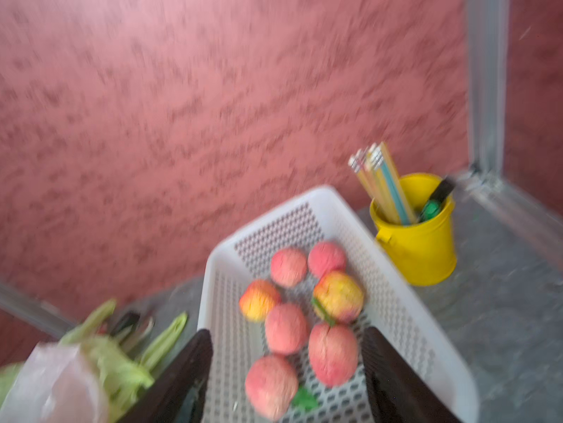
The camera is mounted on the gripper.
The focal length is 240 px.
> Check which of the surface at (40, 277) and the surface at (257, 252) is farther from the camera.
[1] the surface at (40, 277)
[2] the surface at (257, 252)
1
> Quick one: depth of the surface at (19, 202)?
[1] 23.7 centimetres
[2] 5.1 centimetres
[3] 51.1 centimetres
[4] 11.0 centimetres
3
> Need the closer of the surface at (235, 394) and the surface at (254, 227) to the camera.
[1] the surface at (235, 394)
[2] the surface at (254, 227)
1
